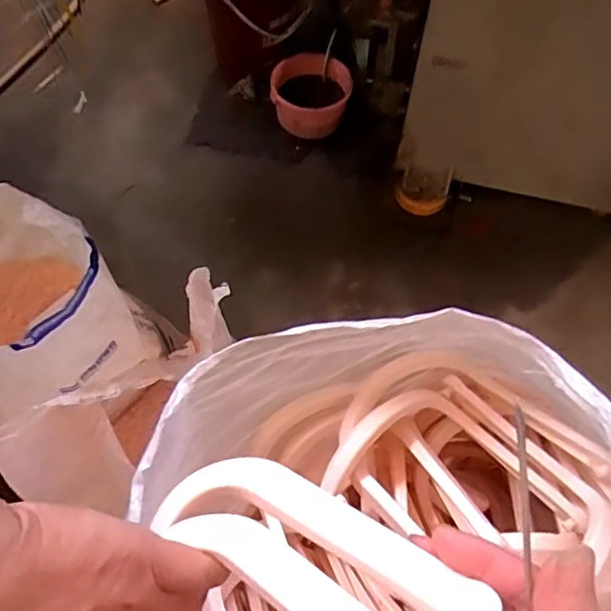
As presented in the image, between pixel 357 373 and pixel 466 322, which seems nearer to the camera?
pixel 466 322

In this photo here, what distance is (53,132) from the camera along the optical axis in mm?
1358

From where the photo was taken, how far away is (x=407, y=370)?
0.53 m

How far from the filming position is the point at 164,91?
140.7 centimetres

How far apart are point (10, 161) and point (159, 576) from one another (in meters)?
1.37

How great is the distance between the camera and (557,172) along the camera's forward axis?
1362 millimetres

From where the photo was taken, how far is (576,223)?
4.578 ft

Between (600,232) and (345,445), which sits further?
(600,232)

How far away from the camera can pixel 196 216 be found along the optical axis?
145.1 cm

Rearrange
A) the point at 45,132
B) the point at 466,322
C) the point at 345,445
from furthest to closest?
the point at 45,132 > the point at 345,445 > the point at 466,322

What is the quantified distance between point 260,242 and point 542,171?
0.69m

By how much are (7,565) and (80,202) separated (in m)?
1.33

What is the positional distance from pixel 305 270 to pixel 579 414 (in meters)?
0.99

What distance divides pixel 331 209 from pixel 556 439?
102.8cm

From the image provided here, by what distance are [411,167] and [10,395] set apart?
1.02 metres

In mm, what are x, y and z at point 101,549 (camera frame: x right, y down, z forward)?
(-86, 103, 247)

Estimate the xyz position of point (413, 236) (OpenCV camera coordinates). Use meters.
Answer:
(0.262, -0.167, 1.418)

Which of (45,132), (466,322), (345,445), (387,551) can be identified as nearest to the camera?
(387,551)

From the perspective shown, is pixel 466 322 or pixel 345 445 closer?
pixel 466 322

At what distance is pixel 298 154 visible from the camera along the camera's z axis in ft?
4.80

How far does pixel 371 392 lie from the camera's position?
518mm

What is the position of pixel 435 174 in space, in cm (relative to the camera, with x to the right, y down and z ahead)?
(31.1, -31.4, 139.7)

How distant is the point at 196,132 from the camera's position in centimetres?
142.8
